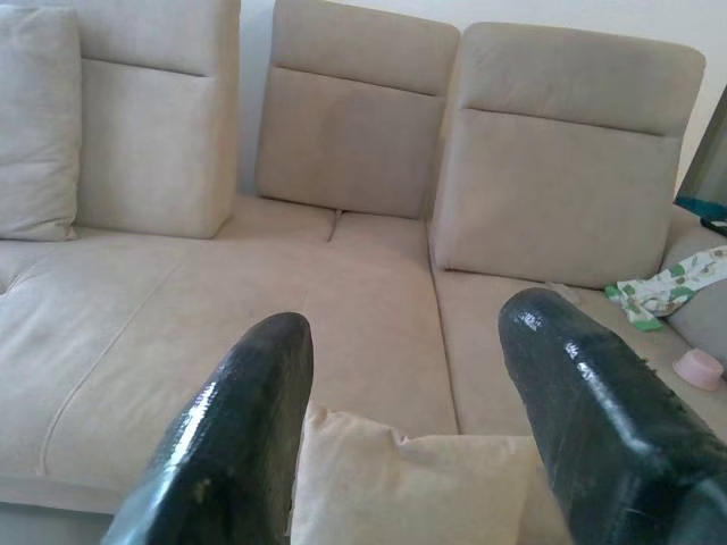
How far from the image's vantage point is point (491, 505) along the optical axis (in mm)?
474

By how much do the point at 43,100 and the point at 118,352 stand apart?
58.0 centimetres

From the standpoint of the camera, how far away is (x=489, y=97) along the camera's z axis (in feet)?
3.38

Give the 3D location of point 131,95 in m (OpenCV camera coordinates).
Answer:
(-0.511, -0.401, 0.994)

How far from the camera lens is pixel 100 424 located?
2.074 feet

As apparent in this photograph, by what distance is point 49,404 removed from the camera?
0.64 meters

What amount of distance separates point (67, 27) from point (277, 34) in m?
0.52

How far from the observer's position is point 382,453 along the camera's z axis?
47.3 centimetres

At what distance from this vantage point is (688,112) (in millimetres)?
1039

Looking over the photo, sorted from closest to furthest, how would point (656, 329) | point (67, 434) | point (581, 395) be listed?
point (581, 395) → point (67, 434) → point (656, 329)

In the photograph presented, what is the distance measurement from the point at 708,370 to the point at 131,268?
3.660ft

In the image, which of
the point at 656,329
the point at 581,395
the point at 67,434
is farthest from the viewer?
the point at 656,329

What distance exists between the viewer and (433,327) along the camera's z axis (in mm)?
909

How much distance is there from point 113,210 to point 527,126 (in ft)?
3.18

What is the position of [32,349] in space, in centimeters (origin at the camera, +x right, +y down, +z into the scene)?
(-51.8, 11.2, 70.8)

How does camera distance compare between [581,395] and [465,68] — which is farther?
[465,68]

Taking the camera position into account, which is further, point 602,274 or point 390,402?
point 602,274

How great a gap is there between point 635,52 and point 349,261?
796 mm

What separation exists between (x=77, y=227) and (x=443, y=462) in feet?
3.16

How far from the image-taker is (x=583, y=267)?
1.08m

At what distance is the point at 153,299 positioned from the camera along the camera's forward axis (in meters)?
0.84

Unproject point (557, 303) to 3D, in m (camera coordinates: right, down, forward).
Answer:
(0.039, 0.005, 0.091)

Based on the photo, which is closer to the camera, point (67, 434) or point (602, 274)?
point (67, 434)
